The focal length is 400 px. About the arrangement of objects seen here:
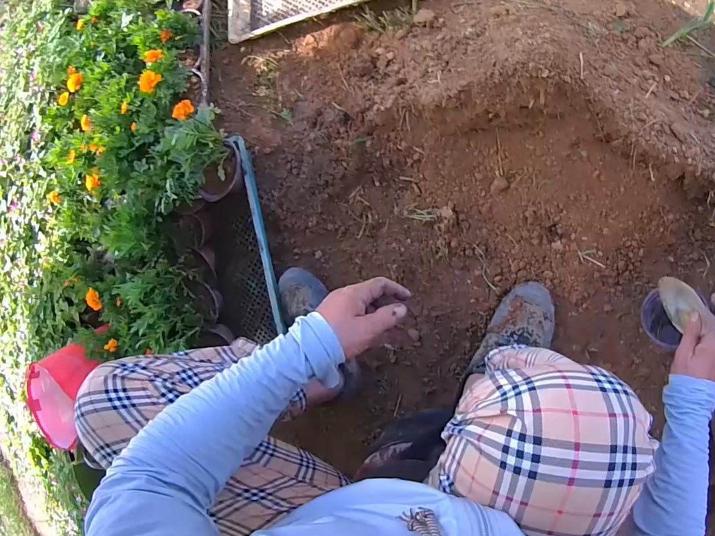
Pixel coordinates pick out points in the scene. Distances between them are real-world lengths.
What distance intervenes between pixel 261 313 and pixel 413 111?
1.438 feet

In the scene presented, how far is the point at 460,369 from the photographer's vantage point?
0.62m

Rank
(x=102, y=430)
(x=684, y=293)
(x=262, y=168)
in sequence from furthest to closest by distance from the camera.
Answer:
(x=262, y=168) → (x=684, y=293) → (x=102, y=430)

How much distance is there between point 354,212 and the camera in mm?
651

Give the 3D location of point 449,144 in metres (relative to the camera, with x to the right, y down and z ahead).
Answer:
(0.130, -0.180, 0.545)

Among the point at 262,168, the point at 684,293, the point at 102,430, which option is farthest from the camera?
the point at 262,168

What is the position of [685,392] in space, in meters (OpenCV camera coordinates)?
(0.354, 0.132, 0.307)

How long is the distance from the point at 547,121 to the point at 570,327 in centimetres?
31.4

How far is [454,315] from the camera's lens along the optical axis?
0.62m

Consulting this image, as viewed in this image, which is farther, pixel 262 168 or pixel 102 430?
pixel 262 168

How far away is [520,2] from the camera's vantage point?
46.5 centimetres

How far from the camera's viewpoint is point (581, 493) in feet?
0.53

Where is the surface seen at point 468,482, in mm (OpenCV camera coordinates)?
(69, 139, 224)

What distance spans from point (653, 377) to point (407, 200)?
507mm

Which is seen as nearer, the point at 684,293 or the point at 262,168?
the point at 684,293

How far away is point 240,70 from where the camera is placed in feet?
2.37

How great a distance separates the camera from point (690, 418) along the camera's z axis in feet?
0.96

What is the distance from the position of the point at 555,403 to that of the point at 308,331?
227 millimetres

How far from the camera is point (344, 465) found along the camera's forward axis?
741 mm

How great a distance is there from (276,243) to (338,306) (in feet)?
1.22

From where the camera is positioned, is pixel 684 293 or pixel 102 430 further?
pixel 684 293

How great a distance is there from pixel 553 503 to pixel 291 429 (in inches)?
25.84

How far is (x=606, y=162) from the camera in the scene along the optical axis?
1.501 ft
